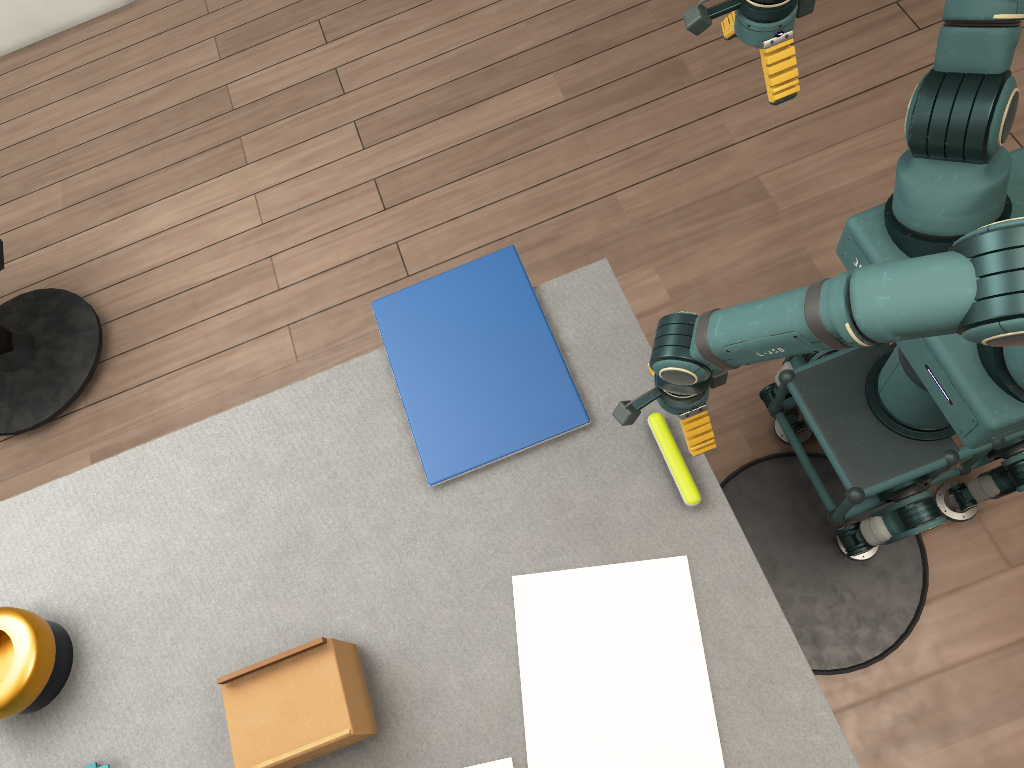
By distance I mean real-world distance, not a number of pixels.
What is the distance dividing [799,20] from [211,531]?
2.388 meters

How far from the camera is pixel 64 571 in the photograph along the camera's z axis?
1392 millimetres

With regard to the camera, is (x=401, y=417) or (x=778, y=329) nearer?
(x=778, y=329)

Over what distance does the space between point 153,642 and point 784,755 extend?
1.019m

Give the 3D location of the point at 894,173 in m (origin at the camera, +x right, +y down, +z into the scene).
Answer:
(1.118, -0.615, 2.260)

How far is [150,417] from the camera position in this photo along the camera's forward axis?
2.373m

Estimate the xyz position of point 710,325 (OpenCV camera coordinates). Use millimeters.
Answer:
(213, -63, 829)

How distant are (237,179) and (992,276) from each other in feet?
8.383

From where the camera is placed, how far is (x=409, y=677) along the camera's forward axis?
1.215m

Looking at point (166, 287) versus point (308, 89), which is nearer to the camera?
point (166, 287)

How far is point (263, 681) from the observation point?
3.746ft

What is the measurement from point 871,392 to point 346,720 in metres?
1.117

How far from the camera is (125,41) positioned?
3.104m

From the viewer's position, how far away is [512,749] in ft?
3.766

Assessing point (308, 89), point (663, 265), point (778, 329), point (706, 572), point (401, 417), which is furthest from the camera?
point (308, 89)

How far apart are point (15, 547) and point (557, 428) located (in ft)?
3.368

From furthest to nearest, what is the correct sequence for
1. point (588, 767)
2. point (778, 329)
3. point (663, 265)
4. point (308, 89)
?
point (308, 89), point (663, 265), point (588, 767), point (778, 329)

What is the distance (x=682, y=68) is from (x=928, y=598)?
176.3cm

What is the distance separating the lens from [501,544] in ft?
4.177

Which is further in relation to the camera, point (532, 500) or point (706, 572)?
point (532, 500)

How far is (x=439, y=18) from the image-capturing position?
9.332ft

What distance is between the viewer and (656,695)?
1.140m

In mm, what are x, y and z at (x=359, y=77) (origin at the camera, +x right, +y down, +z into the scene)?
(-551, -1108, 2796)
